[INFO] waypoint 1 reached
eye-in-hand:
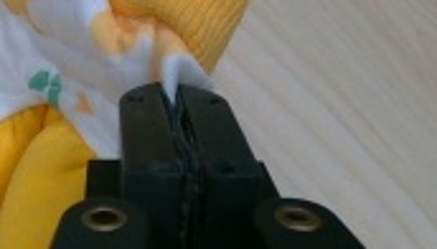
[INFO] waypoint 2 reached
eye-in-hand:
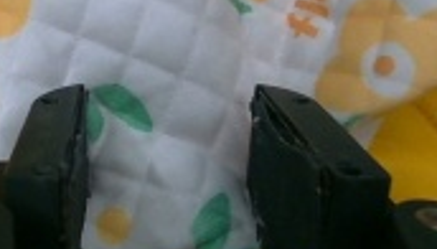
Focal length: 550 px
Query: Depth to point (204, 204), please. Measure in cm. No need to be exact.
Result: 9 centimeters
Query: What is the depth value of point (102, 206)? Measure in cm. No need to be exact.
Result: 9 centimeters
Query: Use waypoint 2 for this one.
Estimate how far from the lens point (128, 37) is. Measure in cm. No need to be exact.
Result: 10 centimeters
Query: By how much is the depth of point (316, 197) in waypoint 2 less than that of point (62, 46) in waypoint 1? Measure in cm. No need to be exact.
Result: 3 centimeters
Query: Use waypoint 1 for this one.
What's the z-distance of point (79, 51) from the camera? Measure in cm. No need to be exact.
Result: 11 centimeters
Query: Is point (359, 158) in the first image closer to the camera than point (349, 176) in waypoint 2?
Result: No
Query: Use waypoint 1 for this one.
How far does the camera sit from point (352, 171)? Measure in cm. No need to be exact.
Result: 24 centimeters
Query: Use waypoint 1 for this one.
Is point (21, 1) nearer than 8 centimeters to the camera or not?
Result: No
